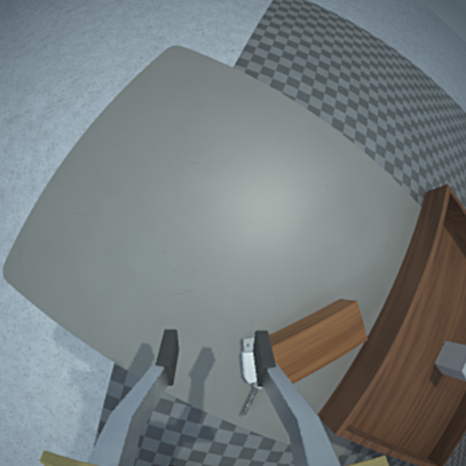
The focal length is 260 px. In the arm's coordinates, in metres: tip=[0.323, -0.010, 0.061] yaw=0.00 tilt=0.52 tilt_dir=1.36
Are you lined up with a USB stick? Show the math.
USB stick: pixel (249, 360)
Going straight down, the gripper lands at: (207, 322)
Gap right in the image ≈ 0.034 m
Gap up in the image ≈ -0.031 m
Image right, in the arm's axes = (cos(yaw), sin(yaw)) = (cos(0.00), sin(0.00)) = (1.000, 0.000)
Image up, in the arm's axes = (-sin(yaw), cos(yaw)) = (0.000, 1.000)
Move = gap right × image right + gap up × image up = 0.034 × (1.000, 0.000) + (-0.031) × (0.000, 1.000) = (0.034, -0.031) m
Goal = tip + move = (0.323, -0.010) + (0.034, -0.031) = (0.357, -0.041) m
Distance to move = √(0.034² + (-0.031)²) = 0.046 m
Lined up (within 0.02 m)? 0.046 ≥ 0.02, so no
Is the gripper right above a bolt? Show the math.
Bolt: pixel (251, 400)
Going straight down, the gripper lands at: (207, 322)
Gap right in the image ≈ 0.038 m
Gap up in the image ≈ -0.071 m
Image right, in the arm's axes = (cos(yaw), sin(yaw)) = (cos(0.00), sin(0.00)) = (1.000, 0.000)
Image up, in the arm's axes = (-sin(yaw), cos(yaw)) = (0.000, 1.000)
Move = gap right × image right + gap up × image up = 0.038 × (1.000, 0.000) + (-0.071) × (0.000, 1.000) = (0.038, -0.071) m
Goal = tip + move = (0.323, -0.010) + (0.038, -0.071) = (0.361, -0.081) m
Distance to move = √(0.038² + (-0.071)²) = 0.081 m
Lined up (within 0.02 m)? 0.081 ≥ 0.02, so no
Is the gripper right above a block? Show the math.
Block: pixel (318, 339)
Going straight down, the gripper lands at: (207, 322)
Gap right in the image ≈ 0.088 m
Gap up in the image ≈ -0.012 m
Image right, in the arm's axes = (cos(yaw), sin(yaw)) = (cos(0.00), sin(0.00)) = (1.000, 0.000)
Image up, in the arm's axes = (-sin(yaw), cos(yaw)) = (0.000, 1.000)
Move = gap right × image right + gap up × image up = 0.088 × (1.000, 0.000) + (-0.012) × (0.000, 1.000) = (0.088, -0.012) m
Goal = tip + move = (0.323, -0.010) + (0.088, -0.012) = (0.411, -0.022) m
Distance to move = √(0.088² + (-0.012)²) = 0.089 m
Lined up (within 0.02 m)? 0.089 ≥ 0.02, so no
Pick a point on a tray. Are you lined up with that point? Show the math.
Tray: pixel (440, 316)
Going straight down, the gripper lands at: (207, 322)
Gap right in the image ≈ 0.296 m
Gap up in the image ≈ -0.011 m, ignoring height (the point only appears above the landing spot because of the viewpoint)
Image right, in the arm's axes = (cos(yaw), sin(yaw)) = (cos(0.00), sin(0.00)) = (1.000, 0.000)
Image up, in the arm's axes = (-sin(yaw), cos(yaw)) = (0.000, 1.000)
Move = gap right × image right + gap up × image up = 0.296 × (1.000, 0.000) + (-0.011) × (0.000, 1.000) = (0.296, -0.011) m
Goal = tip + move = (0.323, -0.010) + (0.296, -0.011) = (0.619, -0.021) m
Distance to move = √(0.296² + (-0.011)²) = 0.296 m
Lined up (within 0.02 m)? 0.296 ≥ 0.02, so no
